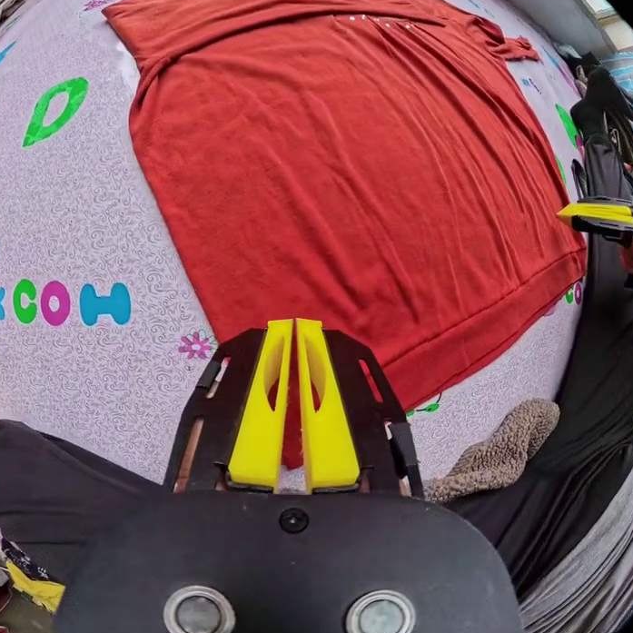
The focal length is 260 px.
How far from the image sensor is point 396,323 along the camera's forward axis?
0.209 meters

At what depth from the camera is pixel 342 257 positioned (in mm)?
194

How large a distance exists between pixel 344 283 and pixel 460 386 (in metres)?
0.168

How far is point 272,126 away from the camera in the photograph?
17.4 cm

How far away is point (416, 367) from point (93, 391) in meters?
0.281

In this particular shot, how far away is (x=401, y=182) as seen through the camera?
0.664 feet

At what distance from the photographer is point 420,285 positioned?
21.2 centimetres

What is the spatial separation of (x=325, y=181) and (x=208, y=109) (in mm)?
117

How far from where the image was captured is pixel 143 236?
0.525 feet

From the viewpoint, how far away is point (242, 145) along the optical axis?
0.170m

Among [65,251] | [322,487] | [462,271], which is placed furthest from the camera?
[462,271]

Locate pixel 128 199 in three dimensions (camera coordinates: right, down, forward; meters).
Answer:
(-0.144, -0.094, 0.154)

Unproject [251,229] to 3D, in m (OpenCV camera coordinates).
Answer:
(-0.047, -0.064, 0.178)

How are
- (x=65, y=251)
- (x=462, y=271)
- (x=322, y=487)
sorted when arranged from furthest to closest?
(x=462, y=271) > (x=65, y=251) > (x=322, y=487)

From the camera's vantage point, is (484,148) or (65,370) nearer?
(65,370)

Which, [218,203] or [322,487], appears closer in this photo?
[322,487]

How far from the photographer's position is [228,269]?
0.176 m

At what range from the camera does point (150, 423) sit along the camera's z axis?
17.1 cm

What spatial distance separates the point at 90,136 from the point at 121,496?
324mm

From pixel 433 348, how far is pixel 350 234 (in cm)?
12.3

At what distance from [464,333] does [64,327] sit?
14.05 inches

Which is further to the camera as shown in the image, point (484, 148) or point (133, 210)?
point (484, 148)

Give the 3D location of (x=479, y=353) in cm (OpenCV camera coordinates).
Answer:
(16.8, 3.6, 23.4)
